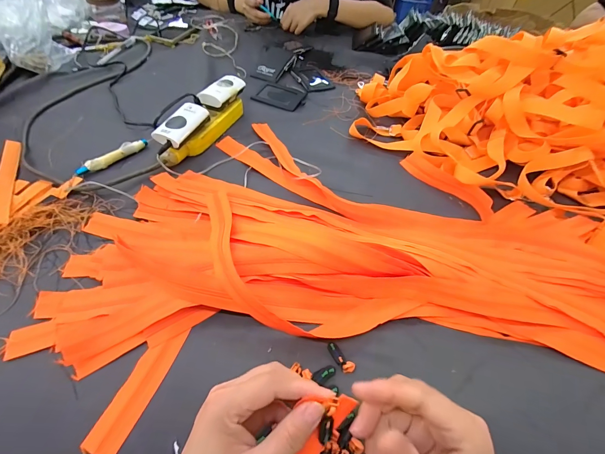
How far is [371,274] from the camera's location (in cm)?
36.6

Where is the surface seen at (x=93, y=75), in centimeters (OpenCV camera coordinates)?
(-48.4, -35.1, 69.3)

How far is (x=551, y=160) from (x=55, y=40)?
3.661 feet

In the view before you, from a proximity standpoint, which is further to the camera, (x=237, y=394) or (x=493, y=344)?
(x=493, y=344)

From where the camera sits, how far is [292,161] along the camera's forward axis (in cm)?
53.5

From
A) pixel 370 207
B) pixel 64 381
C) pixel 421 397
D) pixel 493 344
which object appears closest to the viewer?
pixel 421 397

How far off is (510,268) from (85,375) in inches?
20.49

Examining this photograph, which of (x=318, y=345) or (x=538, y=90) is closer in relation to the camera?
(x=318, y=345)

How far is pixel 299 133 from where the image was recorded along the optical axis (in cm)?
59.9

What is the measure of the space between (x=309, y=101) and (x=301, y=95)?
0.085 feet

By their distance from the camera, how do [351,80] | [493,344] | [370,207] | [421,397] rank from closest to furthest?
1. [421,397]
2. [493,344]
3. [370,207]
4. [351,80]

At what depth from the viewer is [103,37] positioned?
0.786 meters

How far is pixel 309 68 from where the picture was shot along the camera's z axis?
750 mm

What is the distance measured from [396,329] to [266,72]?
642mm

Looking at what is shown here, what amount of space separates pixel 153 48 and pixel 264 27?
12.46 inches

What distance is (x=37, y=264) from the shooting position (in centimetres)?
38.7

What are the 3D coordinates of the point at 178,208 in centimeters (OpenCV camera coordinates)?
(-19.0, -2.8, 45.8)

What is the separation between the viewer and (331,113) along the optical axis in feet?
2.085

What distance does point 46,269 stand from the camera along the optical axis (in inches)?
15.12

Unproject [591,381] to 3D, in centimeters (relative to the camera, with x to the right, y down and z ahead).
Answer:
(31.5, 16.8, 32.5)

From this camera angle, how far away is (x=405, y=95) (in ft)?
1.866

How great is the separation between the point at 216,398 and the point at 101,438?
6.25 inches

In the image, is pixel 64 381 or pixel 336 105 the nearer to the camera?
pixel 64 381
